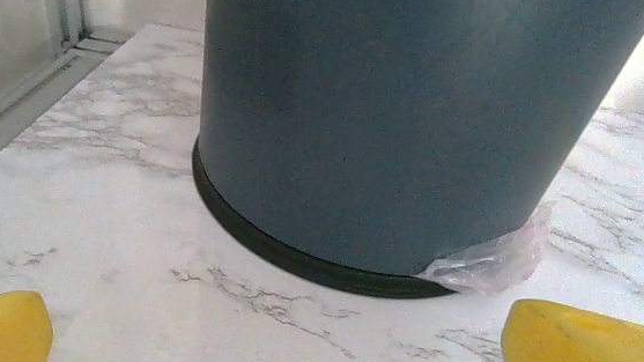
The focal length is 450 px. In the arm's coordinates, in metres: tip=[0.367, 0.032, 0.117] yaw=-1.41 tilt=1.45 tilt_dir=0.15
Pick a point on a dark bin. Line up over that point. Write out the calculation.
Dark bin: at (401, 76)
Spot straight below the gripper: below the image
Gap right in the image ≈ 0.045 m
Gap up in the image ≈ 0.103 m
Image right, in the arm's axes = (cos(yaw), sin(yaw)) = (cos(-1.41), sin(-1.41)) = (0.160, -0.987)
Image up, in the arm's axes = (-sin(yaw), cos(yaw)) = (0.987, 0.160)
Move = gap right * image right + gap up * image up = 0.045 * (0.160, -0.987) + 0.103 * (0.987, 0.160) = (0.109, -0.028) m
Target = tip + move = (0.367, 0.032) + (0.109, -0.028) = (0.476, 0.004) m
Length of the move = sqrt(0.109^2 + (-0.028)^2) = 0.113 m
Lined up before the move (within 0.02 m)? 0.113 >= 0.02, so no
